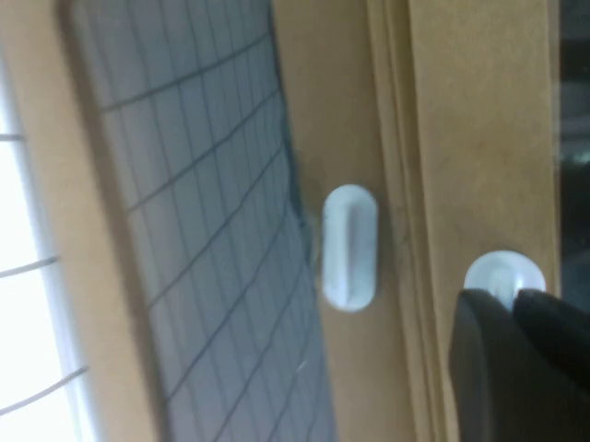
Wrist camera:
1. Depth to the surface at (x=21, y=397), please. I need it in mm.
Roughly 211 mm from the viewpoint.
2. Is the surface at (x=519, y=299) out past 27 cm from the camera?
no
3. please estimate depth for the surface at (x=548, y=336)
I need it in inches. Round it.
Around 4 in.
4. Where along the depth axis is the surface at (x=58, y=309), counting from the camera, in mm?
The depth is 227 mm.
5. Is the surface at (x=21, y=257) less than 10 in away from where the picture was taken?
yes
